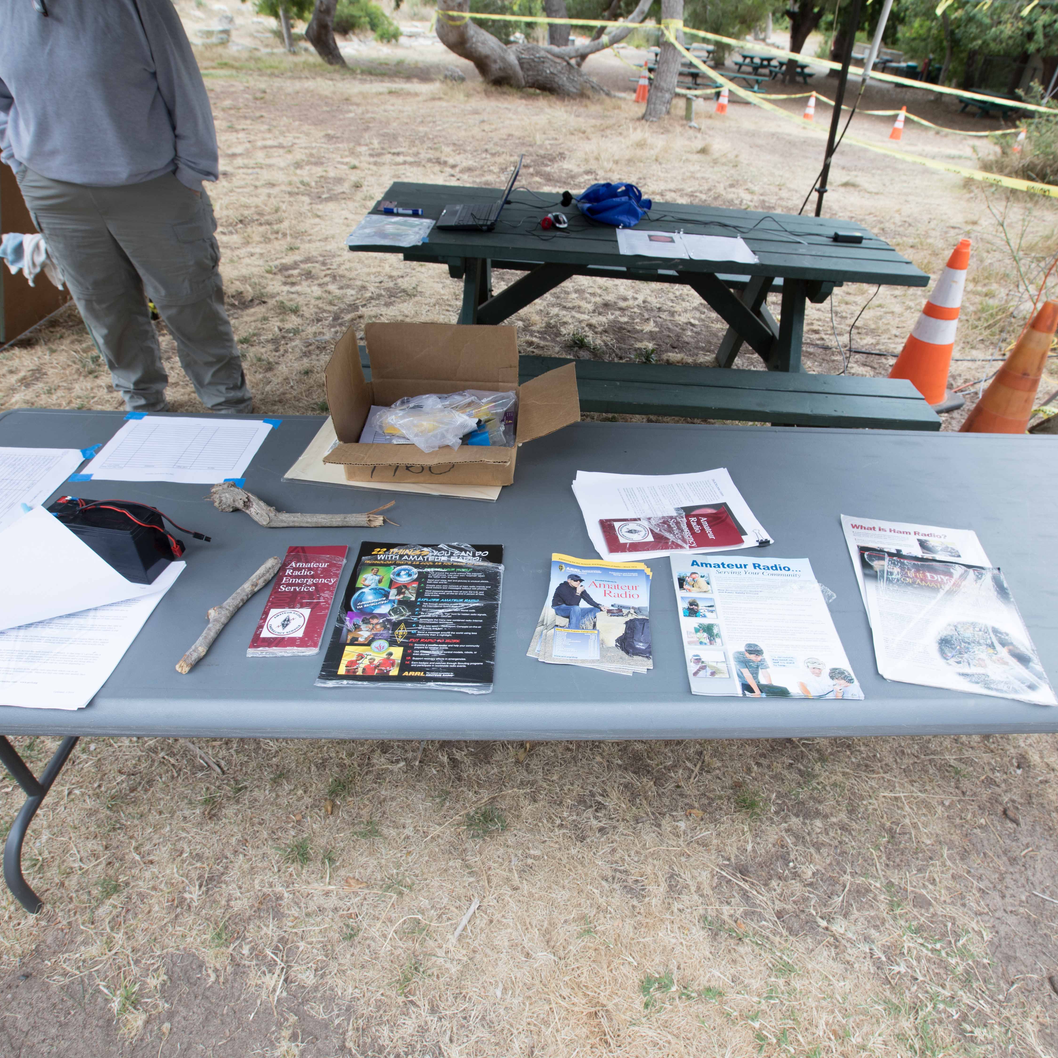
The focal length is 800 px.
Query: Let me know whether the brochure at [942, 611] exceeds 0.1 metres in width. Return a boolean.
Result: True
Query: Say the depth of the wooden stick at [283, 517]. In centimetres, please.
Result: Around 111.6 centimetres
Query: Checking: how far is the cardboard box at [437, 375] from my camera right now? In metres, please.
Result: Around 1.316 metres
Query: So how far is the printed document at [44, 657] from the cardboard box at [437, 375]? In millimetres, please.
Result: Around 683 millimetres
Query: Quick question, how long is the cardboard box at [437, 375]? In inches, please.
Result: Around 15.6 inches
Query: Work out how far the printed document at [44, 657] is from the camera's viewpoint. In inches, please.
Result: Around 35.9 inches
